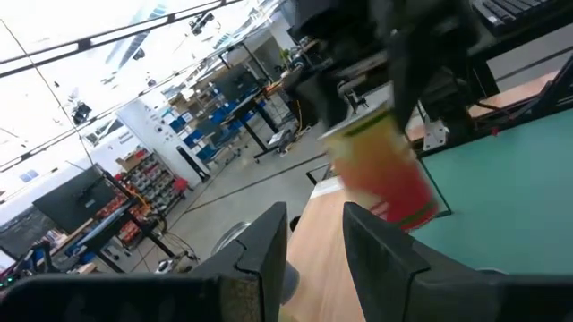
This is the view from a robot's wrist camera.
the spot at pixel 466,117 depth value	0.621 meters
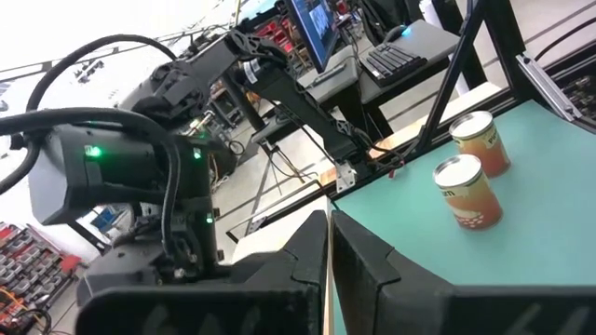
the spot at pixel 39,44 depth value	3.048 meters
